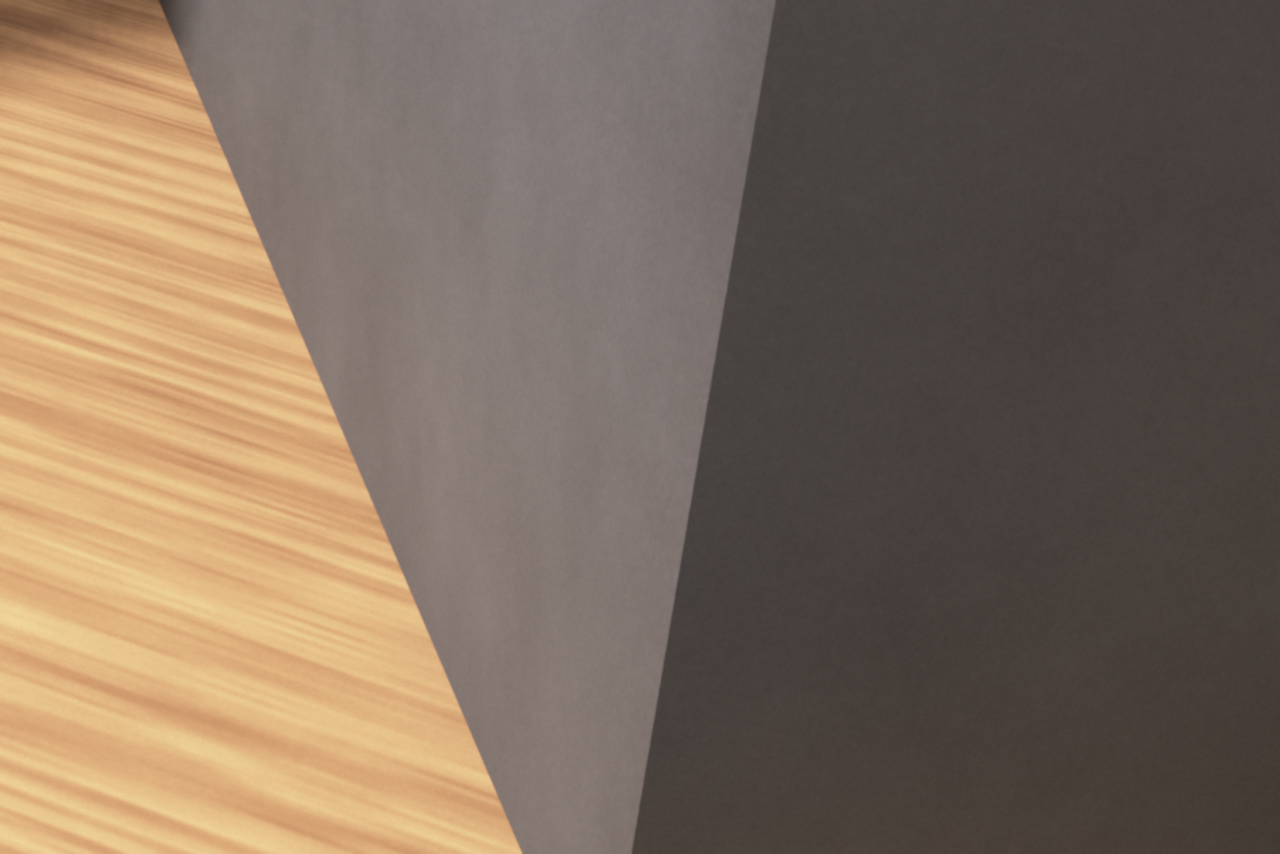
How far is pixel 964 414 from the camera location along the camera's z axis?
0.300 metres

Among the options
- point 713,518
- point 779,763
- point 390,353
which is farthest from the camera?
point 390,353

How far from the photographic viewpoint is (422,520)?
0.410 m

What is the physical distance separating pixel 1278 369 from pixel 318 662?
158 mm

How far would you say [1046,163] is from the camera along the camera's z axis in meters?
0.286

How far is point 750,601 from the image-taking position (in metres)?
0.304

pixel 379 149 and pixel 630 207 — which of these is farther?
pixel 379 149

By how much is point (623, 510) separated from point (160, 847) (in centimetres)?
8.7

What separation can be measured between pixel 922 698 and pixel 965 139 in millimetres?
75

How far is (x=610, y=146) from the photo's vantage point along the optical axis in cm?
31.7

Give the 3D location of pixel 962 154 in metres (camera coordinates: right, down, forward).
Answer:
(0.035, -0.030, 0.282)

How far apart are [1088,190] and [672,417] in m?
0.054

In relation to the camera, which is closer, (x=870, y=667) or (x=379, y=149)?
(x=870, y=667)

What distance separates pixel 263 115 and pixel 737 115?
259 millimetres

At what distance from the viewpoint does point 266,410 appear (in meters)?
0.464

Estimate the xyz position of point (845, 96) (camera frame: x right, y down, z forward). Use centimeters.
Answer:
(2.2, -3.5, 27.4)

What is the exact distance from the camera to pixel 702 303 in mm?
289

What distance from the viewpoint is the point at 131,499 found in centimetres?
43.2

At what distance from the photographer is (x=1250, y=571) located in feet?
1.071

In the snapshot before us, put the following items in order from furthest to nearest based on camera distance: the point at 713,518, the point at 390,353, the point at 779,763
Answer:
the point at 390,353, the point at 779,763, the point at 713,518

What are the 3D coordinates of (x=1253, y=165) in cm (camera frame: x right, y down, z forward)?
(7.0, -3.0, 29.5)

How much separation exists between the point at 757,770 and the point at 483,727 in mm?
73

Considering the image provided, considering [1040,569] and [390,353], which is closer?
[1040,569]
